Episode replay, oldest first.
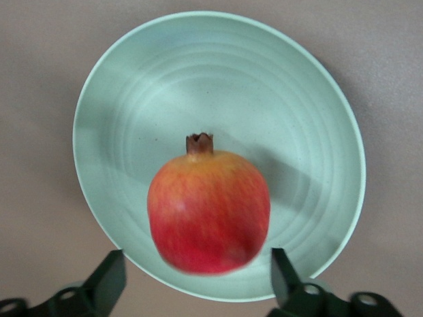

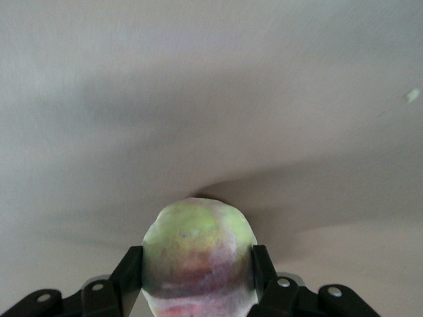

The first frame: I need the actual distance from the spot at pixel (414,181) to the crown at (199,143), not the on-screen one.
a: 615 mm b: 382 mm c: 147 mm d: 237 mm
c
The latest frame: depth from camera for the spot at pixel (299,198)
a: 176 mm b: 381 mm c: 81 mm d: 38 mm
a
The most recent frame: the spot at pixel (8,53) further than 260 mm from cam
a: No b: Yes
a
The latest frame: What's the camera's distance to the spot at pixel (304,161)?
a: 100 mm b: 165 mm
b
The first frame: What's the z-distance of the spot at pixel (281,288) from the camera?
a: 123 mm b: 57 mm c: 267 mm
a
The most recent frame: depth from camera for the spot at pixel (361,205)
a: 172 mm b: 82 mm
a
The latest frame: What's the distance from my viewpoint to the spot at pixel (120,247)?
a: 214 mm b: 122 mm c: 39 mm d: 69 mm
a
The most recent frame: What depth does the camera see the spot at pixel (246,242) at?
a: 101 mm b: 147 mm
b
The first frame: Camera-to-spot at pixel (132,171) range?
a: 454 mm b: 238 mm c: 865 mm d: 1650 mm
b
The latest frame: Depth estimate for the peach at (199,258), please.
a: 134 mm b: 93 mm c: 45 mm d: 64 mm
a
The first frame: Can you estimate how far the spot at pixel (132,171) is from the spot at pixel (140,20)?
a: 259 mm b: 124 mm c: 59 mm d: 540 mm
b
